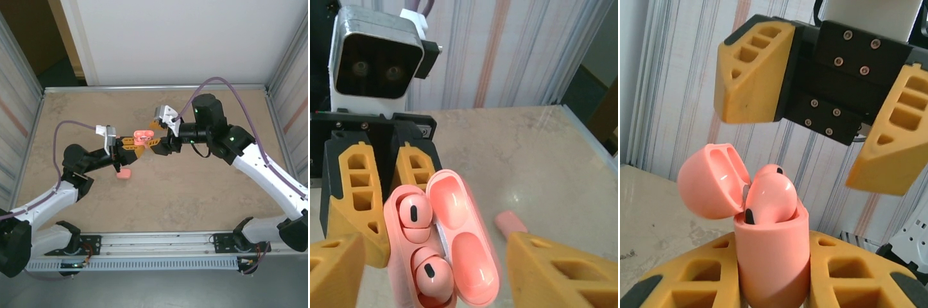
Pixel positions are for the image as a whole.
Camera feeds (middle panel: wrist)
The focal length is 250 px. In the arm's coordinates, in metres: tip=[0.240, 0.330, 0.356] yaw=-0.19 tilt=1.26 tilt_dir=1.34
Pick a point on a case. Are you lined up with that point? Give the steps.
Case: at (398, 257)
Spot straight below the gripper: (431, 259)
Gap right in the image: about -0.014 m
Gap up in the image: about 0.002 m
Image right, in the arm's axes = (cos(yaw), sin(yaw)) = (cos(-0.19), sin(-0.19)) = (0.982, -0.189)
Image up, in the arm's axes = (-sin(yaw), cos(yaw)) = (0.189, 0.982)
Move = gap right * image right + gap up * image up = -0.014 * (0.982, -0.189) + 0.002 * (0.189, 0.982) = (-0.013, 0.005) m
New position = tip + move = (0.240, 0.330) + (-0.013, 0.005) = (0.227, 0.335) m
Length of the move = sqrt((-0.013)^2 + 0.005^2) = 0.014 m
Lined up (within 0.02 m)? 0.014 < 0.02, so yes
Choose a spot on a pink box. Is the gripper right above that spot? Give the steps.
Pink box: at (511, 223)
Spot straight below the gripper: (431, 259)
Gap right in the image: about 0.176 m
Gap up in the image: about 0.197 m
Image right, in the arm's axes = (cos(yaw), sin(yaw)) = (cos(-0.19), sin(-0.19)) = (0.982, -0.189)
Image up, in the arm's axes = (-sin(yaw), cos(yaw)) = (0.189, 0.982)
Move = gap right * image right + gap up * image up = 0.176 * (0.982, -0.189) + 0.197 * (0.189, 0.982) = (0.210, 0.160) m
New position = tip + move = (0.240, 0.330) + (0.210, 0.160) = (0.450, 0.490) m
Length of the move = sqrt(0.210^2 + 0.160^2) = 0.264 m
Lined up (within 0.02 m)? 0.264 >= 0.02, so no
